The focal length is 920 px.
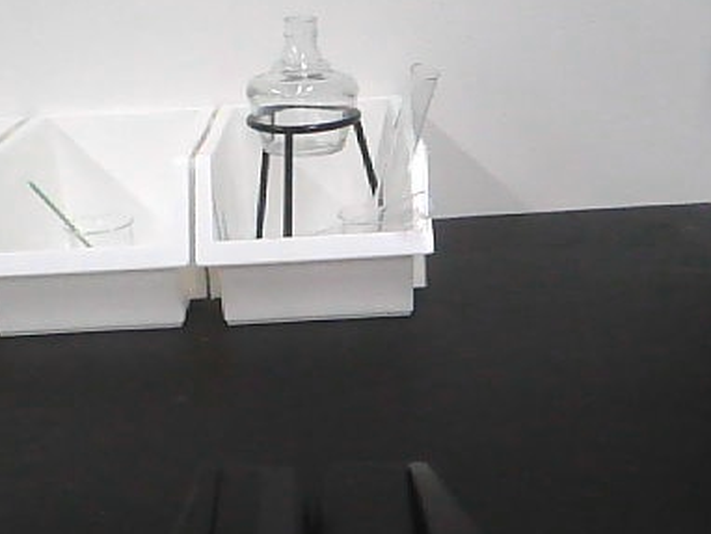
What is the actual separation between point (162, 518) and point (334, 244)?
0.739 ft

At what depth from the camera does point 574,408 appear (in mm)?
501

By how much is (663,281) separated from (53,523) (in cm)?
44.9

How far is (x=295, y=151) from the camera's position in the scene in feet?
2.033

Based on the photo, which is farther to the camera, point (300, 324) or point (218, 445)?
point (300, 324)

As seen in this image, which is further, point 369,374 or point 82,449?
point 369,374

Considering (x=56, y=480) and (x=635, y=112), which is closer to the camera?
(x=56, y=480)

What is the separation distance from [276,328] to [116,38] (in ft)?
1.004

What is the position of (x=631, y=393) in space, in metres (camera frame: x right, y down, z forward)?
(0.152, 0.070, 0.517)

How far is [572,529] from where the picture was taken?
40.1cm

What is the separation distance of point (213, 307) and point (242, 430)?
0.177 metres

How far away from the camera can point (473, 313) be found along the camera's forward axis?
0.626 m

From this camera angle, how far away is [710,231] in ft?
2.497

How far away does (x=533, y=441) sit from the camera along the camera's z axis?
47.0 centimetres

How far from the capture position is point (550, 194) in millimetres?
824

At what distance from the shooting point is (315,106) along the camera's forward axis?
2.031 ft

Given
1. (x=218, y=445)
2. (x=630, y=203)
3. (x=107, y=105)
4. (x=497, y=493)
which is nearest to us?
(x=497, y=493)

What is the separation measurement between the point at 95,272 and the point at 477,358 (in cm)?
24.7

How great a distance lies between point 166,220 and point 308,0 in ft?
0.719

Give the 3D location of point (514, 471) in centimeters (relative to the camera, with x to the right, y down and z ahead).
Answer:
(7.6, 9.9, 44.5)

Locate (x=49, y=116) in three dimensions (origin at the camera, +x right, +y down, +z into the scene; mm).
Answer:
(-259, -128, 774)

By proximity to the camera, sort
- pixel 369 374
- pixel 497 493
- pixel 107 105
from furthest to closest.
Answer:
pixel 107 105 → pixel 369 374 → pixel 497 493

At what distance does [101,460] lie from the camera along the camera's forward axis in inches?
18.37
